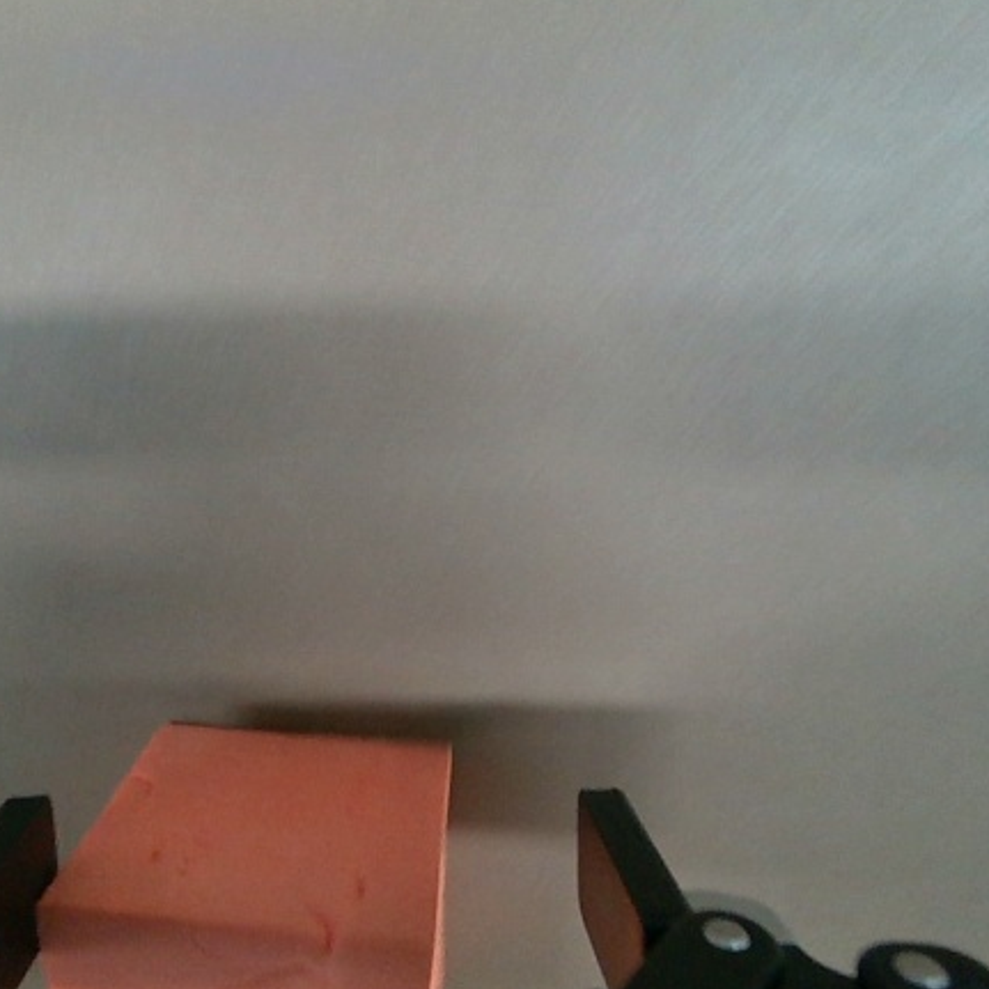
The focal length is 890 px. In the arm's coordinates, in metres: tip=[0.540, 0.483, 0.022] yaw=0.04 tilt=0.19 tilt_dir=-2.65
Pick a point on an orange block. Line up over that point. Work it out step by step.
Orange block: pixel (251, 884)
Going straight down, the gripper lands at: (319, 808)
Error right in the image ≈ -0.004 m
Error up in the image ≈ 0.004 m
Image right, in the arm's axes = (cos(yaw), sin(yaw)) = (cos(0.04), sin(0.04)) = (0.999, 0.040)
Image up, in the arm's axes = (-sin(yaw), cos(yaw)) = (-0.040, 0.999)
Move = error right × image right + error up × image up = -0.004 × (0.999, 0.040) + 0.004 × (-0.040, 0.999) = (-0.004, 0.004) m
New position = tip + move = (0.540, 0.483) + (-0.004, 0.004) = (0.536, 0.487) m
Distance to move = √((-0.004)² + 0.004²) = 0.006 m
Lined up before moving (within 0.02 m)? 0.006 < 0.02, so yes
